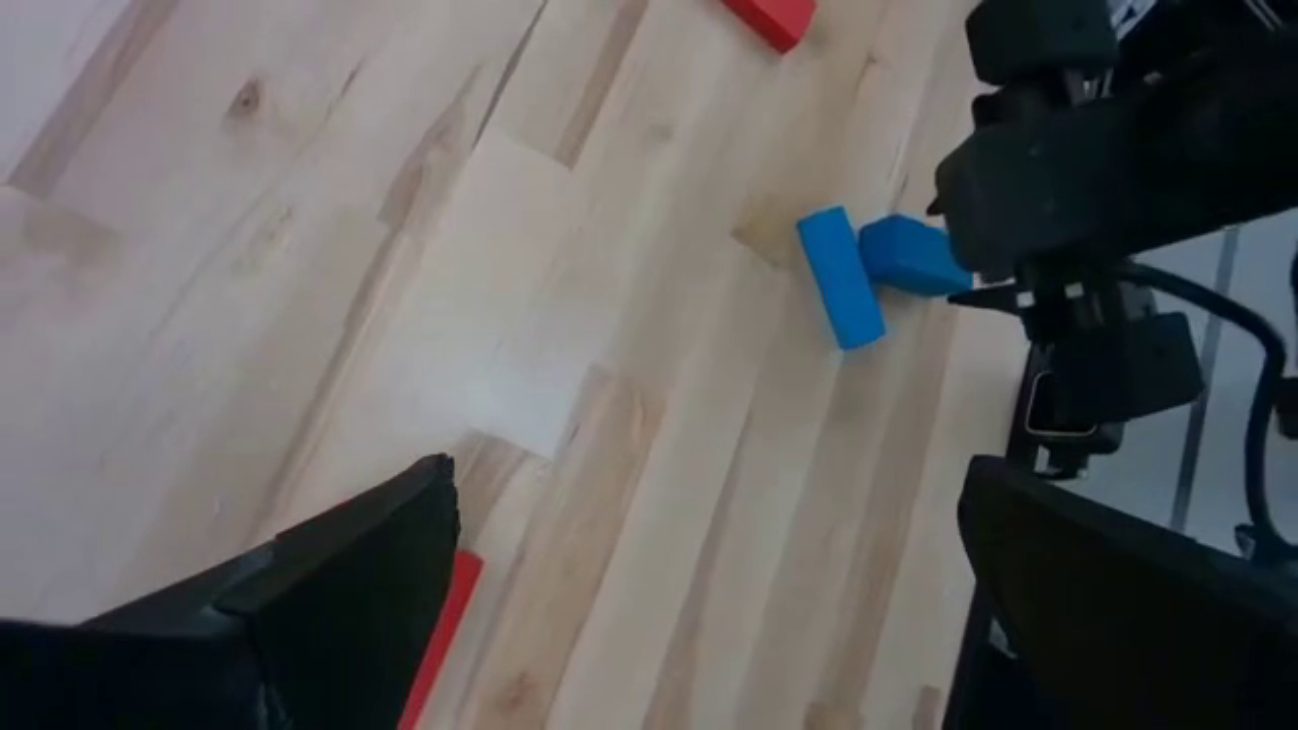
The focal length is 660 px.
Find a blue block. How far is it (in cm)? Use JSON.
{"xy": [826, 232], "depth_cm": 35.6}
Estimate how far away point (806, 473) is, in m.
0.354
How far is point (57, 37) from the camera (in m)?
0.235
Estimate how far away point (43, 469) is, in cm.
22.4
